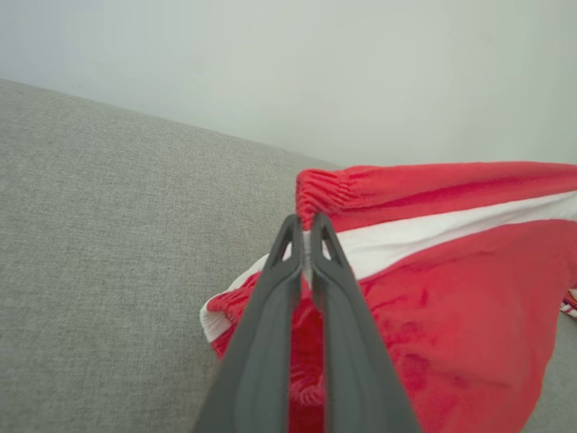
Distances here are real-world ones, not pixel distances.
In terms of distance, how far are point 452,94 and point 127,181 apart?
0.51 meters

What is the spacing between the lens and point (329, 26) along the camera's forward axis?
0.37m

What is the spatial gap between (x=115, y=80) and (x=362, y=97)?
1.126ft

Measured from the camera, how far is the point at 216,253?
0.17m

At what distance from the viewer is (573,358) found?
23.9cm

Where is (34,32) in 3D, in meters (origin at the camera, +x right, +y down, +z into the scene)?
(-0.275, -0.198, 0.301)

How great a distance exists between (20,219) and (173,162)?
0.332 ft

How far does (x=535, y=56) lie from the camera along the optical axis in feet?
1.47

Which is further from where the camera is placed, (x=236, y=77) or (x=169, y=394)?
(x=236, y=77)

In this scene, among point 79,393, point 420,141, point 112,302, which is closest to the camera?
point 79,393

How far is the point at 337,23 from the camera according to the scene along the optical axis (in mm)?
367

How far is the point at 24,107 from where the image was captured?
201 mm

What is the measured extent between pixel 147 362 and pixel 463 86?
56.3 cm

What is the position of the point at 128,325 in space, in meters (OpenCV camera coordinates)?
(-0.070, 0.048, 0.130)

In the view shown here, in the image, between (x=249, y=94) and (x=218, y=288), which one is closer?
(x=218, y=288)

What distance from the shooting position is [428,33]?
0.40 metres

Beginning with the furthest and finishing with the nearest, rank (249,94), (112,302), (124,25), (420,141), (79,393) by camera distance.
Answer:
(420,141), (249,94), (124,25), (112,302), (79,393)

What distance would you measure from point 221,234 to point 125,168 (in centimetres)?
8.0

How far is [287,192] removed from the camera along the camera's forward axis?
9.94 inches

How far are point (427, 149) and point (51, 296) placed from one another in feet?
1.89

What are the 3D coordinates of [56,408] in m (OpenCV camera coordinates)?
(-0.081, 0.067, 0.101)

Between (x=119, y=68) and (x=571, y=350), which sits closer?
(x=571, y=350)

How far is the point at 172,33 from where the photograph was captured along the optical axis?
0.34 m
